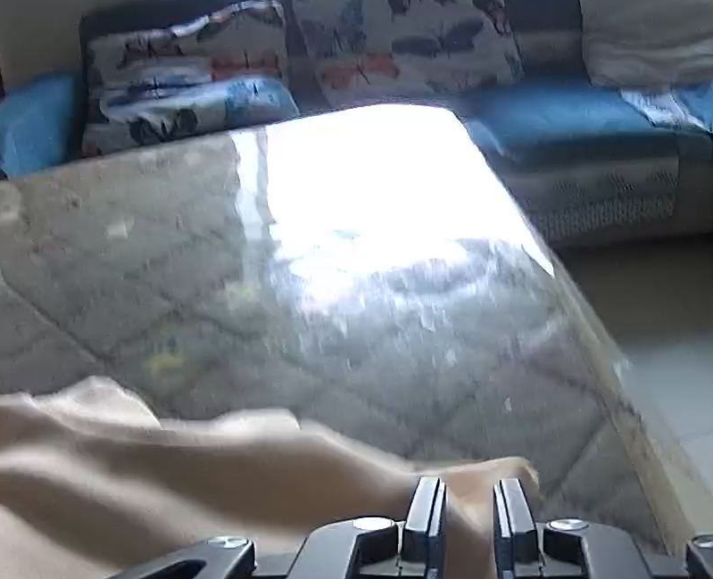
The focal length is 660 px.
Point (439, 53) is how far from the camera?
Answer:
About 5.8 feet
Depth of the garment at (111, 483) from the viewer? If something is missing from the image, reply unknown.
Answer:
About 0.6 feet
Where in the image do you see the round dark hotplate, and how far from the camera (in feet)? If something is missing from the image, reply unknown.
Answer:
unknown
